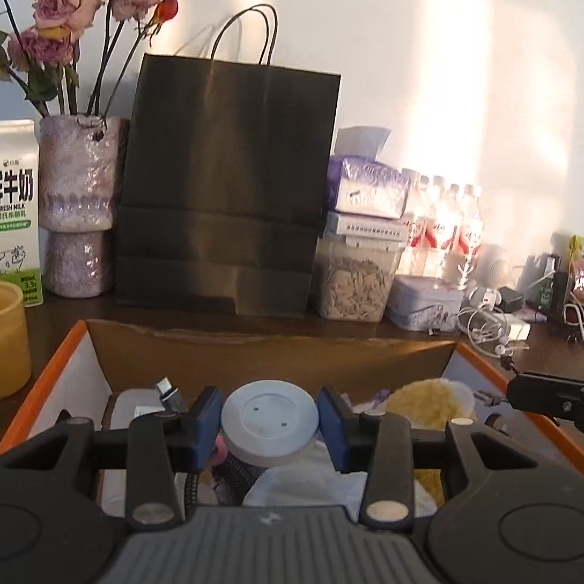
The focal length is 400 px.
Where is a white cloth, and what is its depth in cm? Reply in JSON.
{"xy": [307, 482], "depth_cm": 19.0}
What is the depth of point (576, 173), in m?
0.665
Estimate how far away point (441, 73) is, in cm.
56.6
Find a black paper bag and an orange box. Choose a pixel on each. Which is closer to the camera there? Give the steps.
Black paper bag: pixel (229, 186), depth ≈ 48.7 cm
Orange box: pixel (49, 369), depth ≈ 21.5 cm
Compare the depths: 21.5 < 48.7
Closer: orange box
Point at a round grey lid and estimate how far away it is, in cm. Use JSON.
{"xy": [270, 423], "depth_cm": 12.8}
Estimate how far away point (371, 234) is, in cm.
48.4
